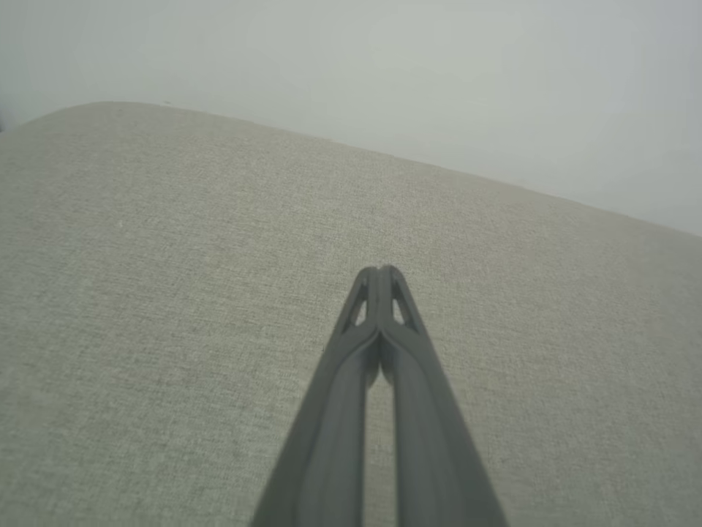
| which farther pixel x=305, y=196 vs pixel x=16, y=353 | pixel x=305, y=196 |
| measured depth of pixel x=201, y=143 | 390 millimetres |
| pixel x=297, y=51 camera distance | 561 millimetres |
